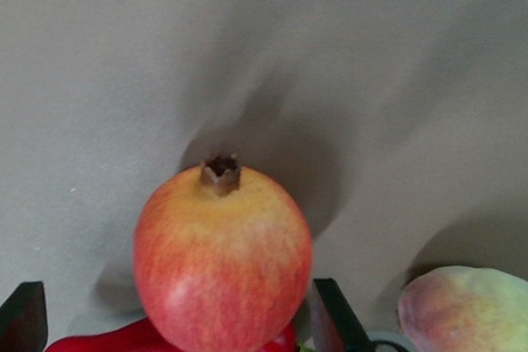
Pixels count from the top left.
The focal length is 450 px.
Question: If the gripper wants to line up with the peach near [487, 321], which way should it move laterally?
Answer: right

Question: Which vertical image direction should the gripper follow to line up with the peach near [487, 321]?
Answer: down

